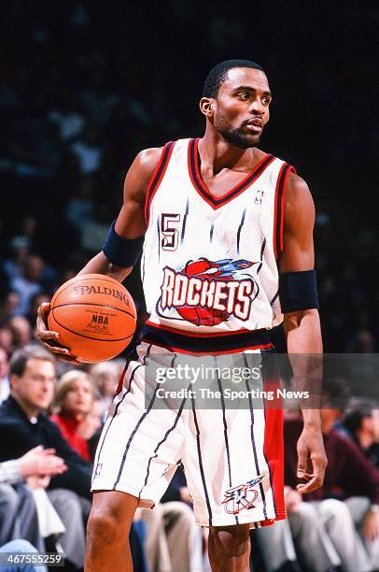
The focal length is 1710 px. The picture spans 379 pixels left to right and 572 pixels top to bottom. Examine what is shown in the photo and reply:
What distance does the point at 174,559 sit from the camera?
9553mm

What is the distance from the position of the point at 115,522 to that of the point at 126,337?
93 centimetres

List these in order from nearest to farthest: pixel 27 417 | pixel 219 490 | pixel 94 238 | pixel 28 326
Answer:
pixel 219 490 < pixel 27 417 < pixel 28 326 < pixel 94 238

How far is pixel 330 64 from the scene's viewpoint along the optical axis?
20106 millimetres

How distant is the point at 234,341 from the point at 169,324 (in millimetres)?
235

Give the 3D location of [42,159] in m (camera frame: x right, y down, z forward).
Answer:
(-1.45, -1.25, 16.91)

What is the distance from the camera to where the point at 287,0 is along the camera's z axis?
803 inches

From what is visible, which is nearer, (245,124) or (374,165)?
(245,124)

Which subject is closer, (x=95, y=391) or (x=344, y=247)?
(x=95, y=391)

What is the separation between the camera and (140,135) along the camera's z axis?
17.7m

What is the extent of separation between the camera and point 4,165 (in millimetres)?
16044

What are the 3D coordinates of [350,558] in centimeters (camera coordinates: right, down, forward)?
(97, 163, 1026)

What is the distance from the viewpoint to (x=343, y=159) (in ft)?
60.7

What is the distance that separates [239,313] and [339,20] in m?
14.4

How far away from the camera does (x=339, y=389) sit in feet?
38.5

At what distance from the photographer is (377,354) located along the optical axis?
617 inches

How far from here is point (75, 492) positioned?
9052 millimetres

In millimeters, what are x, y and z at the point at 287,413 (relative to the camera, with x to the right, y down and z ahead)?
(600, 776, 10421)

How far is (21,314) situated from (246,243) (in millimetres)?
8292

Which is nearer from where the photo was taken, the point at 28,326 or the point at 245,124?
the point at 245,124

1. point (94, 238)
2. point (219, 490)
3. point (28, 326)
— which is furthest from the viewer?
point (94, 238)

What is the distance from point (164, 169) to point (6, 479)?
9.17 feet

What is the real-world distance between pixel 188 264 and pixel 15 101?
37.4 ft
